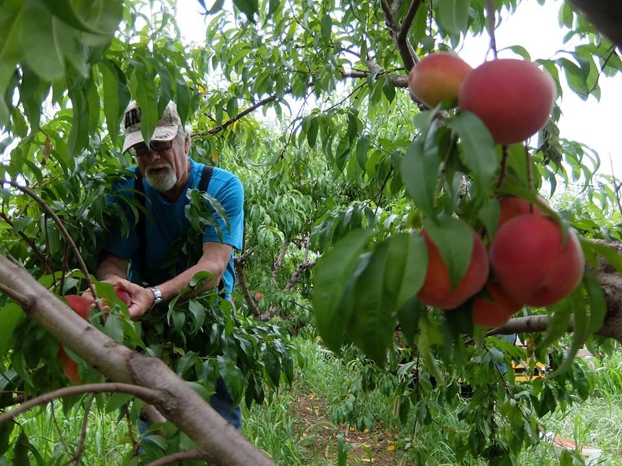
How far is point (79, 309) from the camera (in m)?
0.805
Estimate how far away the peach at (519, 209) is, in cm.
43.6
